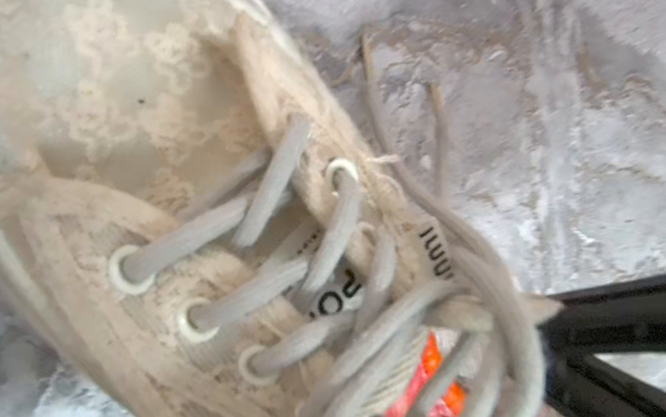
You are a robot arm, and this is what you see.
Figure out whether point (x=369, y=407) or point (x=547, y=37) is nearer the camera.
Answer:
Point (x=369, y=407).
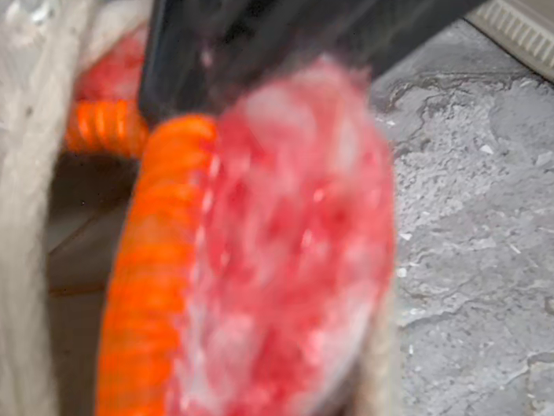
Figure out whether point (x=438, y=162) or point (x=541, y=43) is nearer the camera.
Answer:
Point (x=438, y=162).
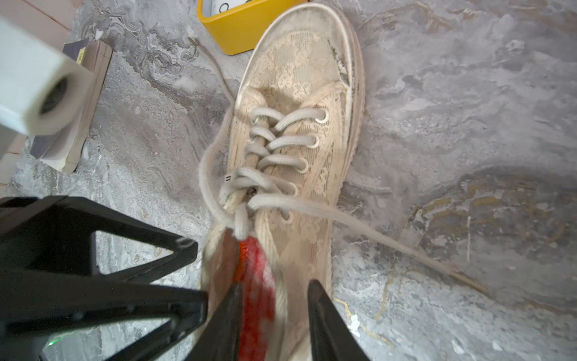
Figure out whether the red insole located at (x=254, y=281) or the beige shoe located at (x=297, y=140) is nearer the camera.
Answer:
The red insole.
